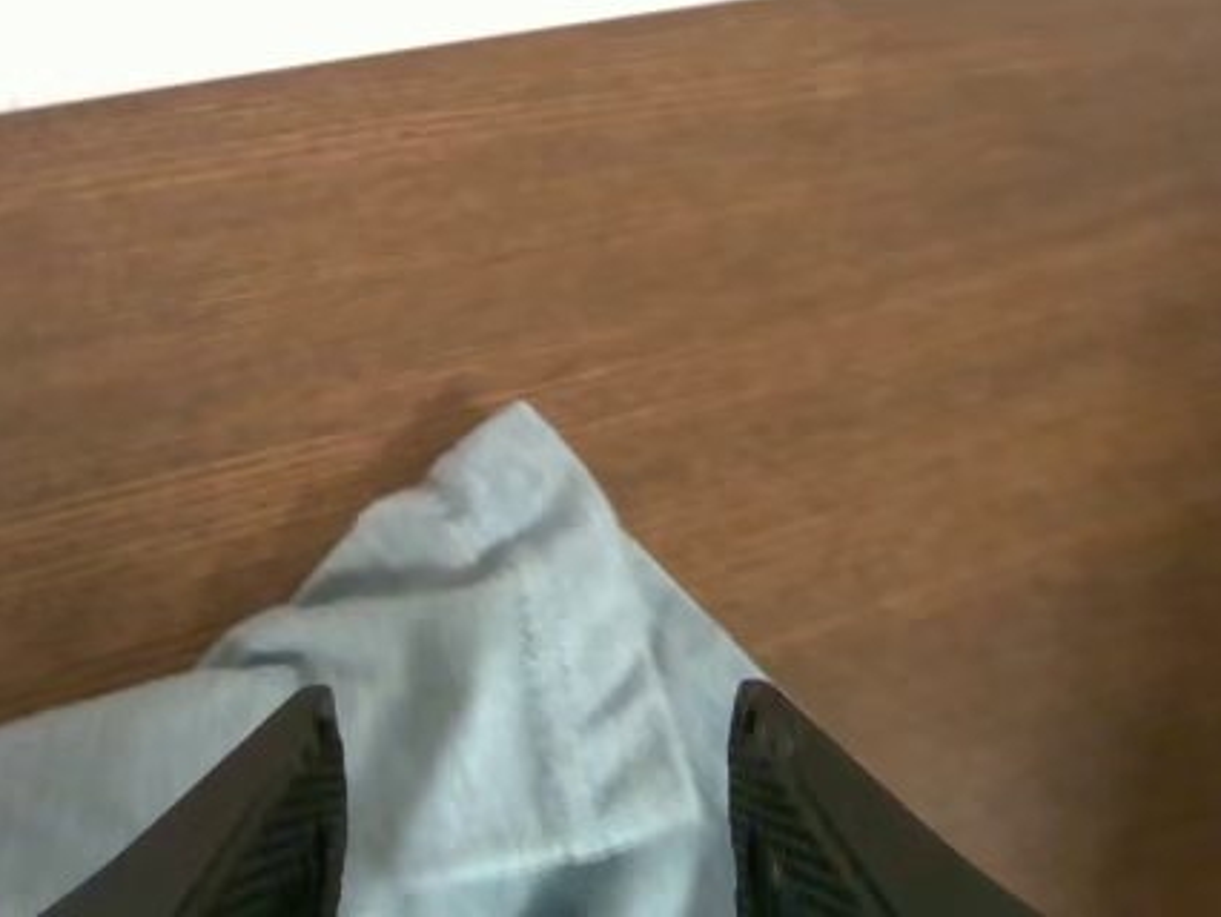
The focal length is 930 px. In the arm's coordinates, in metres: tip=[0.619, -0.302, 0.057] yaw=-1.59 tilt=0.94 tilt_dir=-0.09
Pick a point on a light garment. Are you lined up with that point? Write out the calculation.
Light garment: at (525, 663)
Where the gripper would land, going straight down: (507, 773)
Gap right in the image ≈ 0.003 m
Gap up in the image ≈ 0.015 m
Image right, in the arm's axes = (cos(yaw), sin(yaw)) = (cos(-1.59), sin(-1.59)) = (-0.019, -1.000)
Image up, in the arm's axes = (-sin(yaw), cos(yaw)) = (1.000, -0.019)
Move = gap right · image right + gap up · image up = 0.003 · (-0.019, -1.000) + 0.015 · (1.000, -0.019) = (0.015, -0.003) m
Goal = tip + move = (0.619, -0.302) + (0.015, -0.003) = (0.634, -0.305) m
Length of the move = √(0.015² + (-0.003)²) = 0.015 m
Lined up (within 0.02 m)? 0.015 < 0.02, so yes
